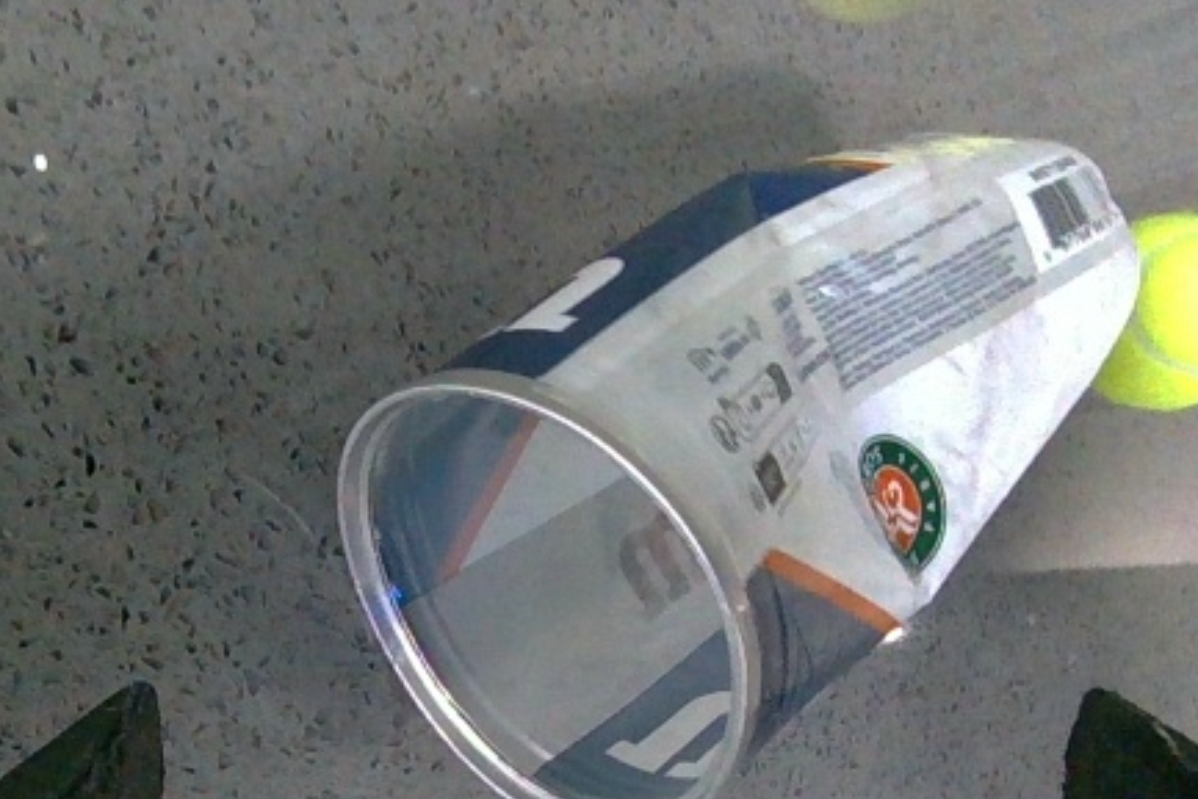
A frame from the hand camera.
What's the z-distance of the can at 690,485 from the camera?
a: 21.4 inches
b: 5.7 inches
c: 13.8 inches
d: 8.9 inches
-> b
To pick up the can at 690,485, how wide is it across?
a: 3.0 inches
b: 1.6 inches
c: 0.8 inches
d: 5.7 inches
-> a
